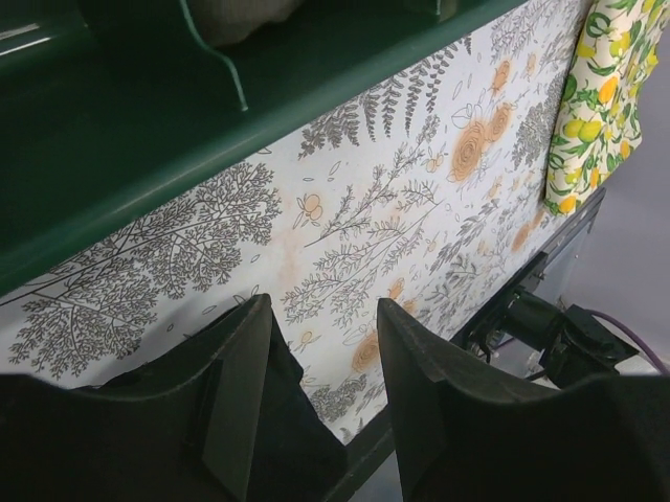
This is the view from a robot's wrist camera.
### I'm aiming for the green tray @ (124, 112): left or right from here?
left

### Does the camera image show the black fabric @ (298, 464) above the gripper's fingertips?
no

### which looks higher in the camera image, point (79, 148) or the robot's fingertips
point (79, 148)

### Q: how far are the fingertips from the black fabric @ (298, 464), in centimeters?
17.6 centimeters

